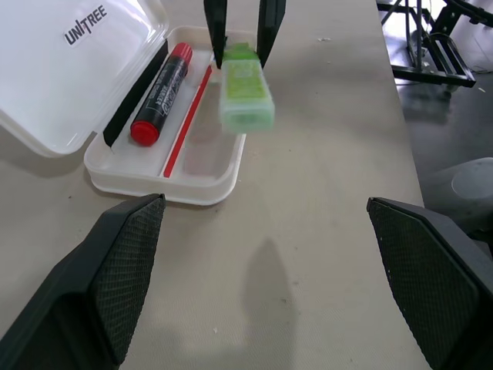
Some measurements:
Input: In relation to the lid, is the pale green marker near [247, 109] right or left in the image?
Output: right
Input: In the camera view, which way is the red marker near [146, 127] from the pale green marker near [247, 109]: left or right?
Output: left
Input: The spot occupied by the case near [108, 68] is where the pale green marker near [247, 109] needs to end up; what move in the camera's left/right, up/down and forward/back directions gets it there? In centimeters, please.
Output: 9.6cm to the left, then 4.7cm up, then 7.1cm forward
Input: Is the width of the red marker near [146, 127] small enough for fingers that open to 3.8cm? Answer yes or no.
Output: yes
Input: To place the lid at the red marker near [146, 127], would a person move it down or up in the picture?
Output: down
